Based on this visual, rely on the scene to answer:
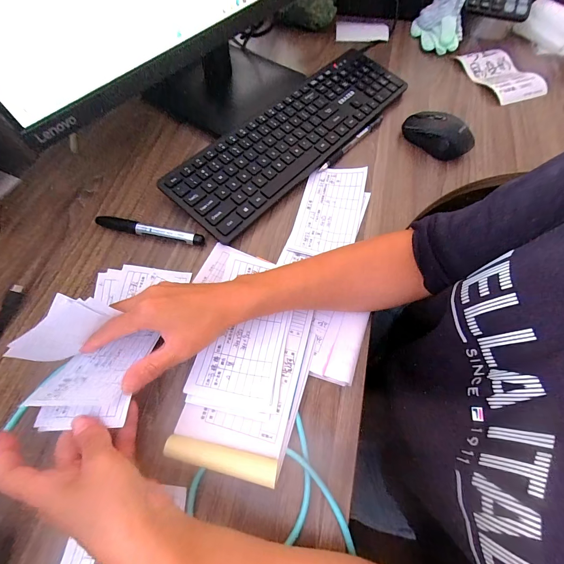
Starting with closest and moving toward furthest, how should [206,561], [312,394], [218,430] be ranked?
[206,561], [218,430], [312,394]

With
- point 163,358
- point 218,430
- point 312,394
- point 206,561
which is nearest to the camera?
point 206,561

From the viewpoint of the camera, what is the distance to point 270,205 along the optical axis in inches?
14.42

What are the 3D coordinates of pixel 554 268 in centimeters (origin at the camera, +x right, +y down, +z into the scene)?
(16.0, -0.8, 16.8)

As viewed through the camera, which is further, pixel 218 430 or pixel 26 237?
pixel 26 237

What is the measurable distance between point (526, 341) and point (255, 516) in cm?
23.9

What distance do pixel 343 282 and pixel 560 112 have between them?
537mm

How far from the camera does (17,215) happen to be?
0.363 m

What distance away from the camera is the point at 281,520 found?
234 millimetres

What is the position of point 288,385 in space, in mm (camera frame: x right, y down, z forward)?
(6, 97, 270)

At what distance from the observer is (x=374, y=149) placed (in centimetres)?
44.4

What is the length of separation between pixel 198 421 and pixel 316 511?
0.124 meters

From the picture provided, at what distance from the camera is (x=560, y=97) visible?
1.617ft

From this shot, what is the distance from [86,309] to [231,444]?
0.532 ft

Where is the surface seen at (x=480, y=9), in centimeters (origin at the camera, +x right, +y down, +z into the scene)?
(37.2, -51.1, 53.8)

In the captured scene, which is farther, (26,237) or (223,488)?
(26,237)

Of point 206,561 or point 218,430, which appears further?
point 218,430

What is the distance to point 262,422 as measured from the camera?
253 mm

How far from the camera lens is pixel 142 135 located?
0.404 metres

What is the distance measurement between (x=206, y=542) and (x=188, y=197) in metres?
0.325

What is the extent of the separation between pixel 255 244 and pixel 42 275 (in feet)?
0.791

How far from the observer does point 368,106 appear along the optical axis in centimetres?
45.0

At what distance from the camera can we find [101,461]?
188 mm
